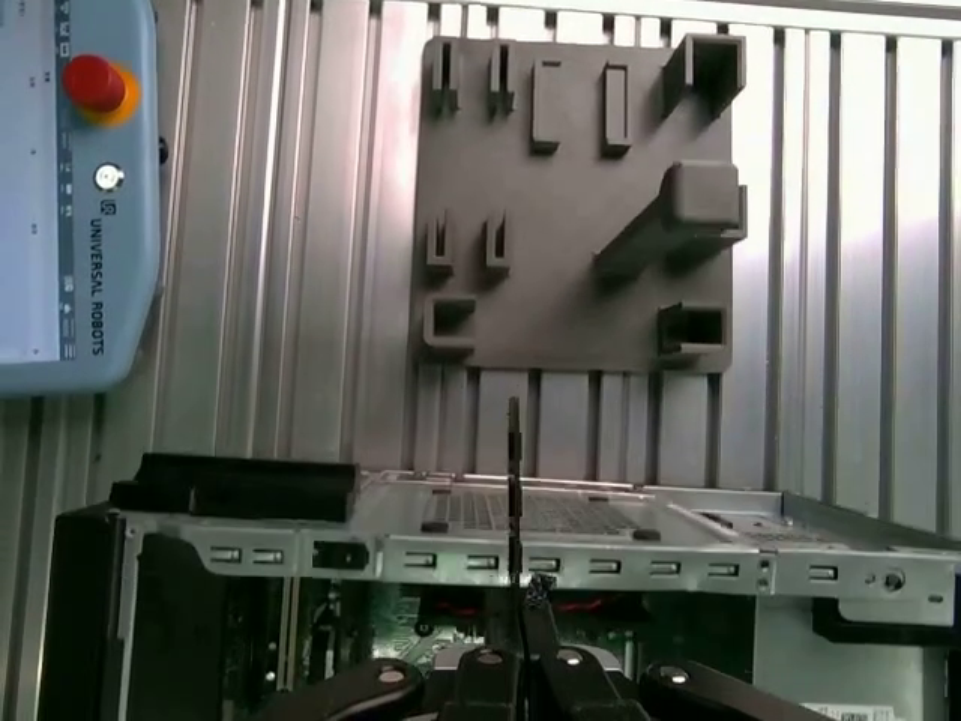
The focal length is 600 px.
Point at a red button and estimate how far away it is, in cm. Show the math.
Location: (95, 86)
Edges: (76, 102), (112, 66)
Size in pixels = √((112 - 76)² + (102 - 66)²) = 51 px
Physical size ≈ 2.8 cm
Distance = focal length × physical size / size in pixels = 600 × 2.8 / 51 = 32.9 cm
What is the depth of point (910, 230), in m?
0.402
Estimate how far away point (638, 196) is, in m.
0.389
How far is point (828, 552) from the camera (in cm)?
21.8
